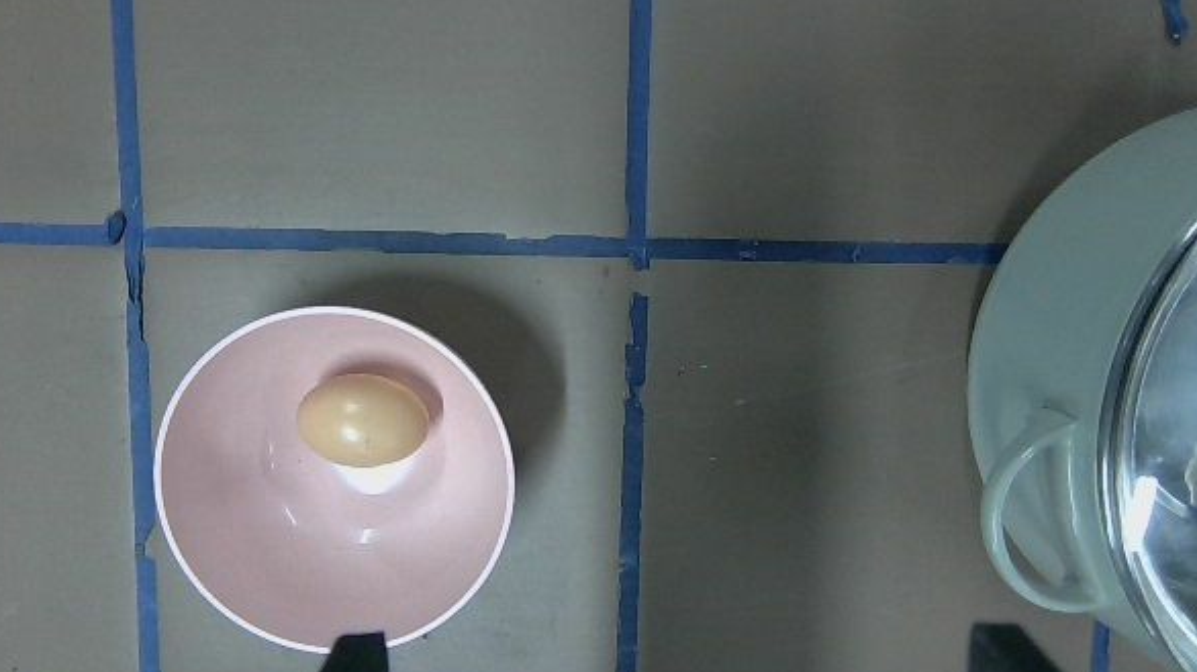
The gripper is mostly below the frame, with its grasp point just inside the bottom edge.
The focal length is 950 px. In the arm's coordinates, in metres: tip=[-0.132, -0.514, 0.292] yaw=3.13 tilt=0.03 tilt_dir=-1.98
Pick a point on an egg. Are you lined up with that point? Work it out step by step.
Egg: pixel (362, 421)
Spot straight below the gripper: (621, 379)
Offset right in the picture ≈ -0.117 m
Offset up in the picture ≈ -0.010 m
Picture right, in the arm's axes = (cos(yaw), sin(yaw)) = (cos(3.13), sin(3.13)) = (-1.000, 0.012)
Picture up, in the arm's axes = (-sin(yaw), cos(yaw)) = (-0.012, -1.000)
Move = offset right × picture right + offset up × picture up = -0.117 × (-1.000, 0.012) + (-0.010) × (-0.012, -1.000) = (0.117, 0.009) m
Target = tip + move = (-0.132, -0.514) + (0.117, 0.009) = (-0.015, -0.505) m
Length of the move = √(0.117² + 0.009²) = 0.117 m
Lined up (within 0.02 m)? 0.117 ≥ 0.02, so no
